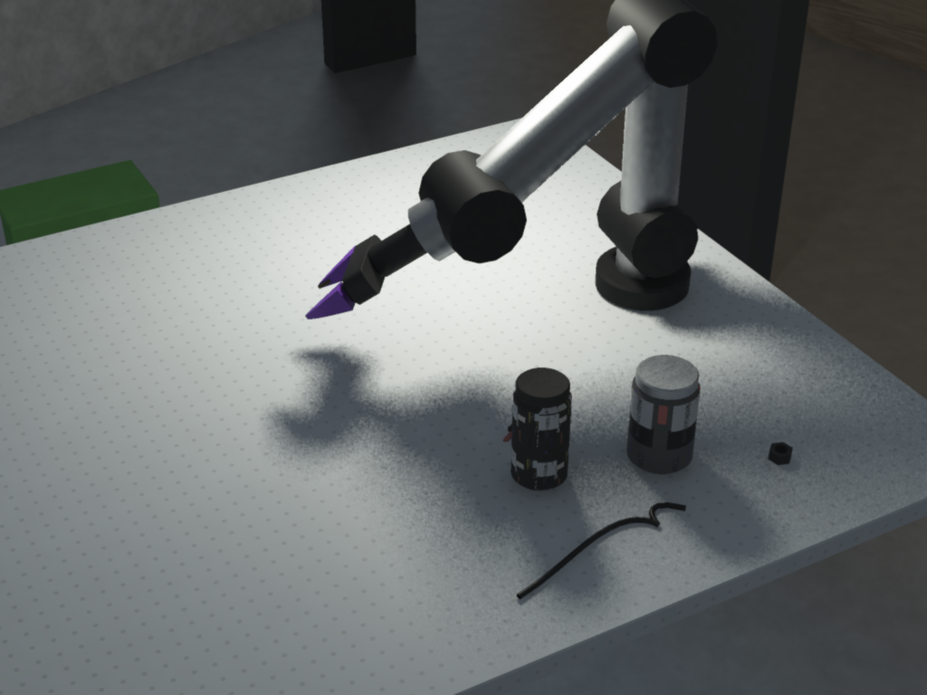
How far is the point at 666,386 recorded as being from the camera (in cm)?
171.3

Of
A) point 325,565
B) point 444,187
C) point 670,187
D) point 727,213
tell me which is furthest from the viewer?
point 727,213

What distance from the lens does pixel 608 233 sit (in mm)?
2071

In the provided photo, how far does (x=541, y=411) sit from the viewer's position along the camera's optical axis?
1684mm

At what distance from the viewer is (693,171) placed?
3.83m

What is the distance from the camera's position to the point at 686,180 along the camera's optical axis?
12.697ft

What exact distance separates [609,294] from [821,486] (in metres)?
0.45

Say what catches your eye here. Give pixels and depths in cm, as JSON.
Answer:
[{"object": "jar", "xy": [540, 429], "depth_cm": 169.6}]

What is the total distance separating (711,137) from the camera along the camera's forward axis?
3723 millimetres

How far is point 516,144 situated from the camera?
6.008 feet

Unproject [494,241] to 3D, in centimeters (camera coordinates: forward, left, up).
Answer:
(182.5, -3.8, 12.9)

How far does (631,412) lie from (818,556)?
10.50 inches

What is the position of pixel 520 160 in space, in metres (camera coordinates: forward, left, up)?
(1.826, -0.069, 0.226)

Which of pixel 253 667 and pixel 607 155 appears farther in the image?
pixel 607 155

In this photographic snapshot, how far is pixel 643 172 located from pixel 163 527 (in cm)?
76.9

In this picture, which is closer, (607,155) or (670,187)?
(670,187)

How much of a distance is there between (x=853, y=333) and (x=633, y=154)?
1852 millimetres

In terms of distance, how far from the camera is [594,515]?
5.643 feet
